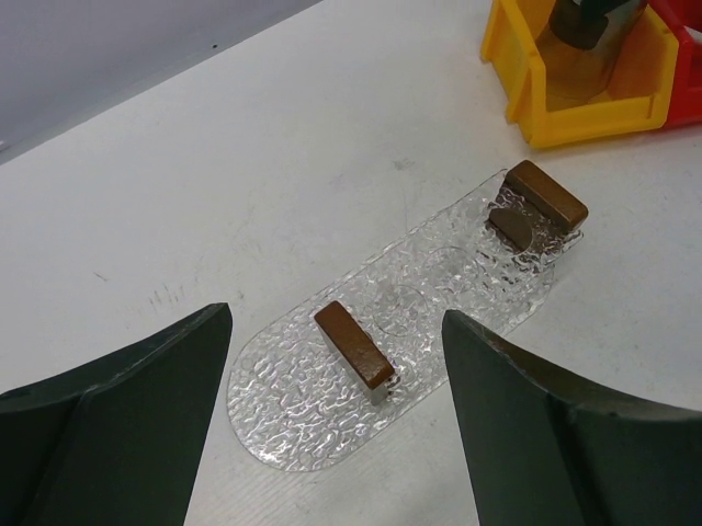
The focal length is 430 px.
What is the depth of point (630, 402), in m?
0.073
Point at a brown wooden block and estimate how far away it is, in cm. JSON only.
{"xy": [528, 180], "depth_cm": 29.9}
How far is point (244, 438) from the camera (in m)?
0.316
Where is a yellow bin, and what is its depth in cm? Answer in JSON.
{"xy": [634, 103], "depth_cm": 37.0}
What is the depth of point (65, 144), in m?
0.456
